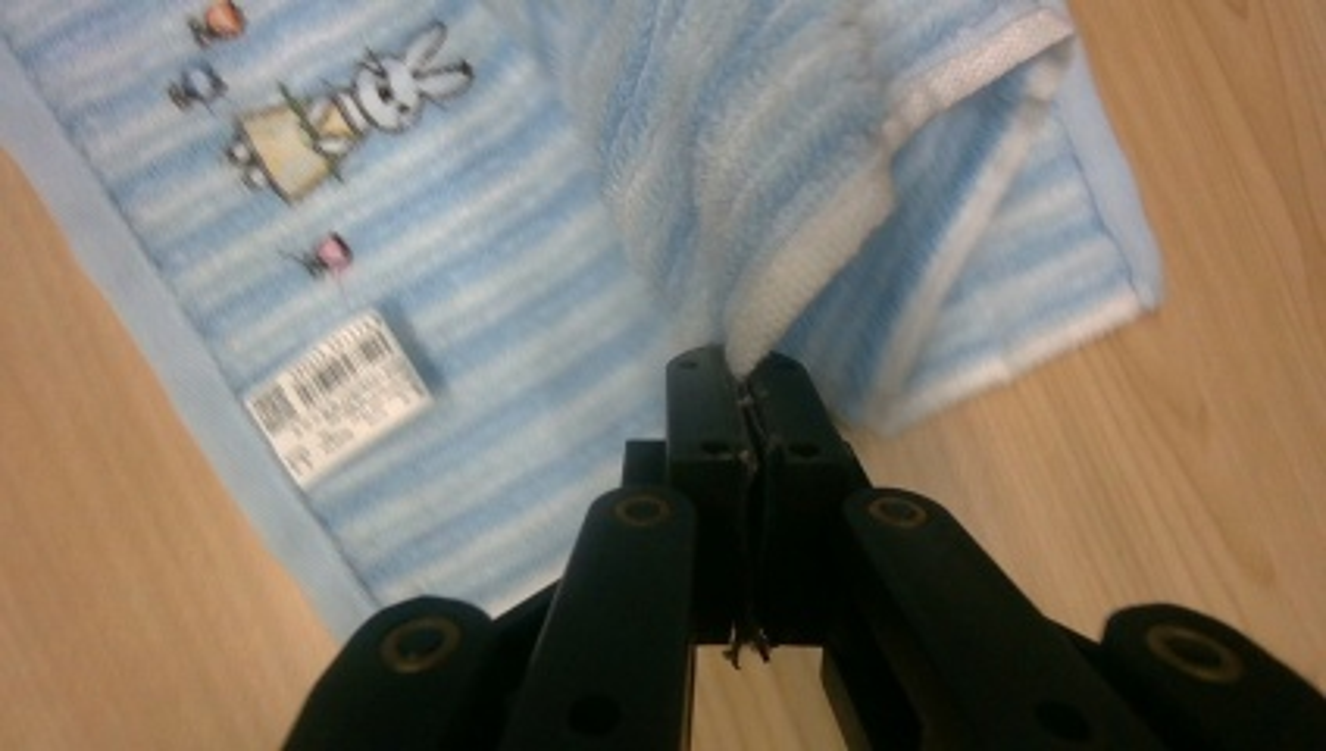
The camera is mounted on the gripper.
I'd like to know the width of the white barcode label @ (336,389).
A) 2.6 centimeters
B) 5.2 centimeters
A)
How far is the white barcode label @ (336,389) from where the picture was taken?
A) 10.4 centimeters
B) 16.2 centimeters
B)
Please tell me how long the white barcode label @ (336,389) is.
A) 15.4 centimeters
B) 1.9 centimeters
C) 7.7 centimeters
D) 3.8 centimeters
D)
